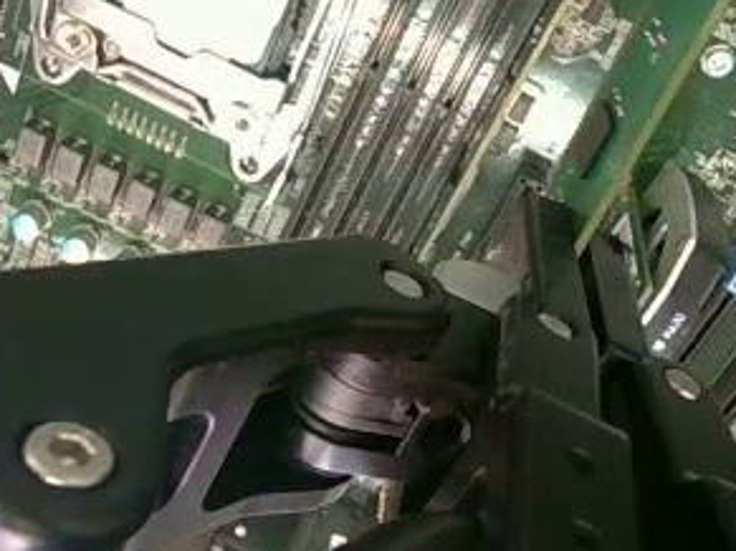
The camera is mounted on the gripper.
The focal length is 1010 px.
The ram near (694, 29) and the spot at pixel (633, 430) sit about 14.7 cm from each other.
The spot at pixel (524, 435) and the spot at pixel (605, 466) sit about 0.9 cm from each other.
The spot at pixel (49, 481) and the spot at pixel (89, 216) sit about 22.8 cm from each other.
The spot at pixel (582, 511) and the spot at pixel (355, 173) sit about 19.0 cm from each other.
